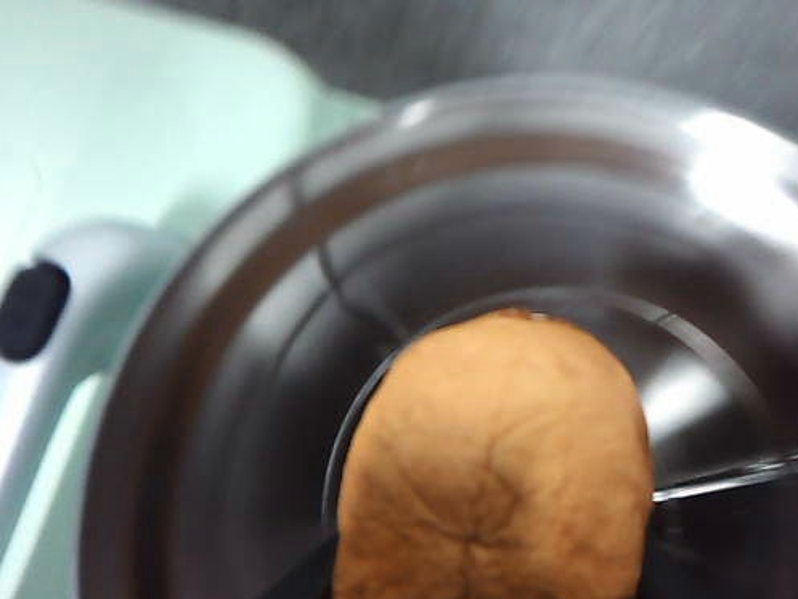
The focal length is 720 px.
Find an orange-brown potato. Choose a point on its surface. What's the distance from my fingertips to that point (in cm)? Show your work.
Where the fingertips would meet: at (481, 557), depth ≈ 12.3 cm
Orange-brown potato: at (496, 505), depth ≈ 10.0 cm
Ahead = object depth - fingertip depth = 10.0 - 12.3 = -2.3 cm
Right of the fingertips ≈ 0.2 cm
Down from the fingertips ≈ -1.3 cm
Straight-line distance = sqrt(ahead^2 + right^2 + down^2) = sqrt((-2.3)^2 + 0.2^2 + (-1.3)^2) = 2.6 cm
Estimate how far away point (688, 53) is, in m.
0.26
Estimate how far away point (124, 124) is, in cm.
19.8
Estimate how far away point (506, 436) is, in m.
0.10
